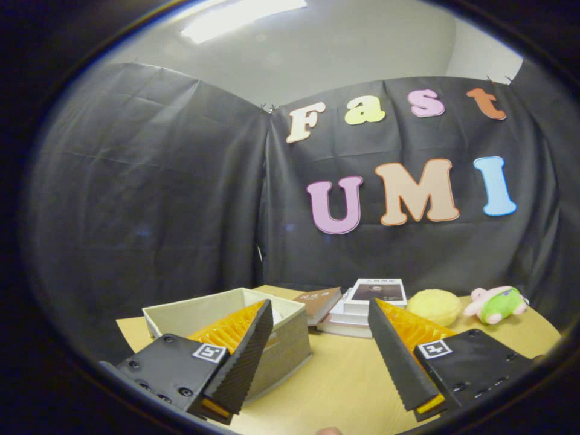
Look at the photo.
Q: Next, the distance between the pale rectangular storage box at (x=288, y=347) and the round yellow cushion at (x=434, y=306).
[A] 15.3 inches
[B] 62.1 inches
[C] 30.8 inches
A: A
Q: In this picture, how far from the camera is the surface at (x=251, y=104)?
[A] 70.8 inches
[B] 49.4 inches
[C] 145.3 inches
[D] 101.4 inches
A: B
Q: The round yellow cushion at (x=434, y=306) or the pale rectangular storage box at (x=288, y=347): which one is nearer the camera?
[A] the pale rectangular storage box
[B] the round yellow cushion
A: A
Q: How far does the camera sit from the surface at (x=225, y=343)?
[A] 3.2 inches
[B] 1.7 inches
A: A
